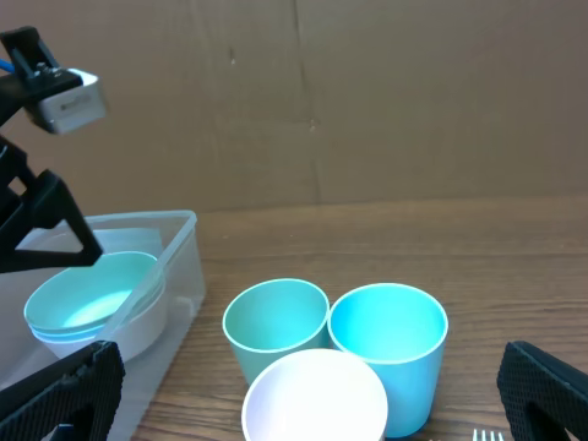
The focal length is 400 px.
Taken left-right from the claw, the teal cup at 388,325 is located 61 millimeters to the right.
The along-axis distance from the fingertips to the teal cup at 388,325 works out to 165 millimeters.
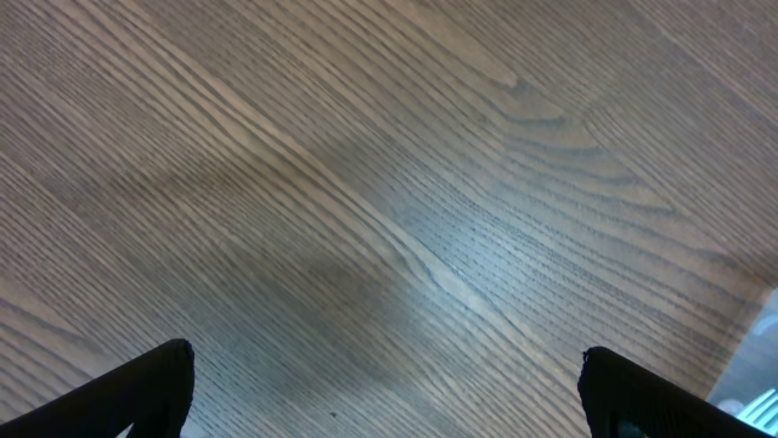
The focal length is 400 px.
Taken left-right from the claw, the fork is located 236 millimeters to the right.
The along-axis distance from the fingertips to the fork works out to 101 millimeters.
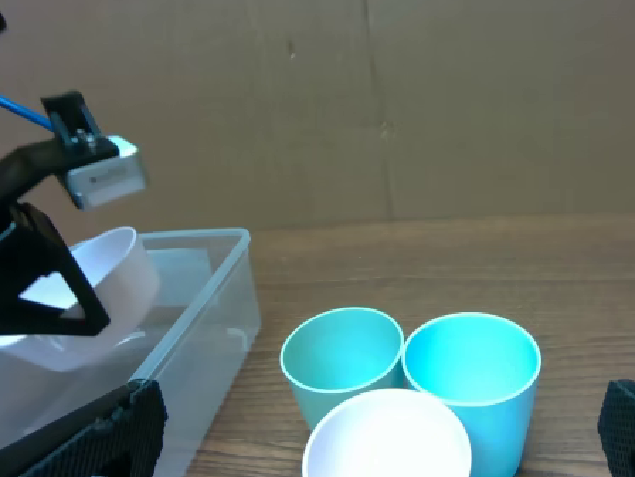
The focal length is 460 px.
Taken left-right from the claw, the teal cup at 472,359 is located 61 millimeters to the right.
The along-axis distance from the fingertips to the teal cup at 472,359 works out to 165 millimeters.
